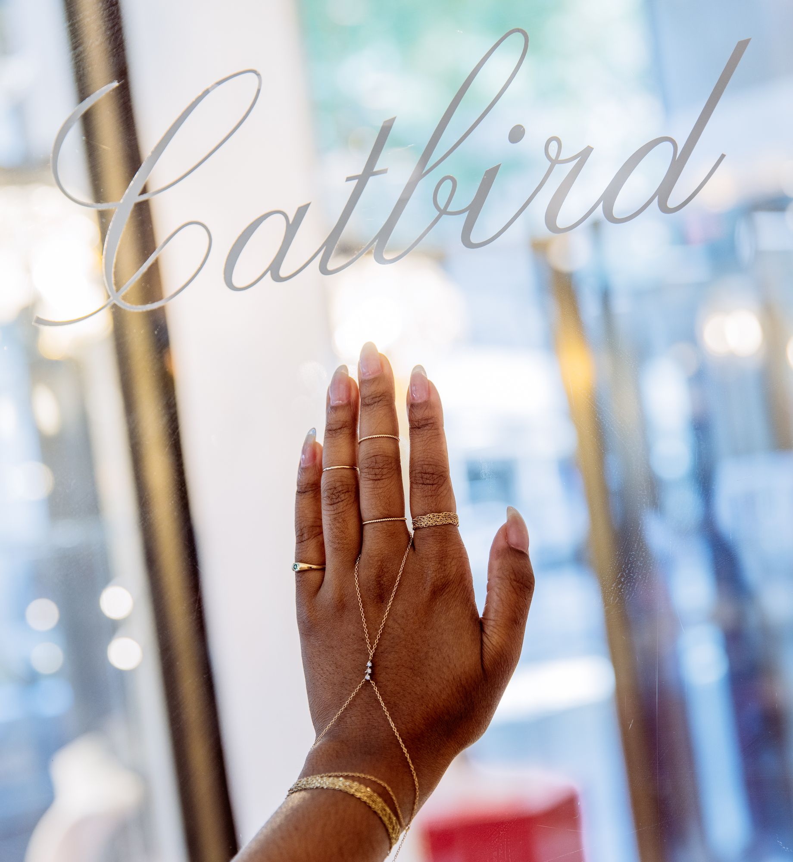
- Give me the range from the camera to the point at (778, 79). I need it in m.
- 0.528 m.
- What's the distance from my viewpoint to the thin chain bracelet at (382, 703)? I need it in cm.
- 51.2 cm.
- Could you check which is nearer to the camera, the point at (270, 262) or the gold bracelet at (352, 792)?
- The gold bracelet at (352, 792).
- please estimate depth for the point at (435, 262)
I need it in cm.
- 55.4 cm.
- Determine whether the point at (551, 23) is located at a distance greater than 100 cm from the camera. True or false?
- False.
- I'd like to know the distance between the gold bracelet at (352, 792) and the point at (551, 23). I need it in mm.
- 350 mm.
